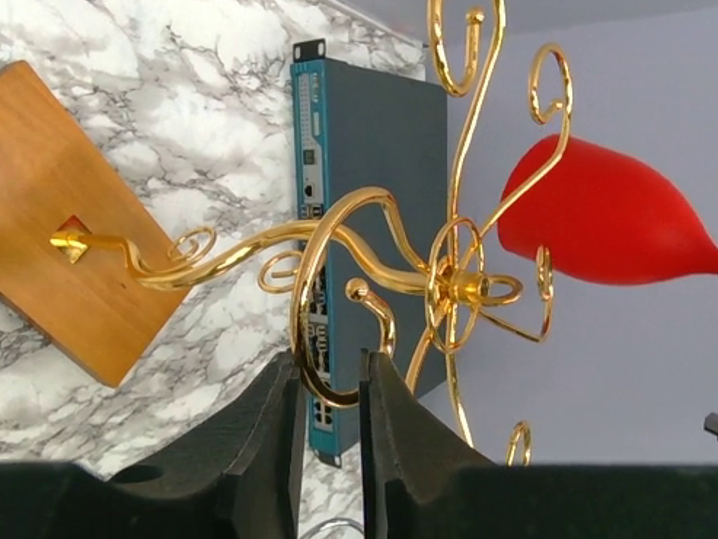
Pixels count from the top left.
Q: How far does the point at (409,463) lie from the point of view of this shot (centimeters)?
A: 7.8 cm
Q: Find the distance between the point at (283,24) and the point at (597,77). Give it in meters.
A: 0.424 m
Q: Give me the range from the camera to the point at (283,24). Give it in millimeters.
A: 605 mm
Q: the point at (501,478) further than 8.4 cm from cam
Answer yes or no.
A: no
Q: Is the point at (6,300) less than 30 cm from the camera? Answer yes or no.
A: no
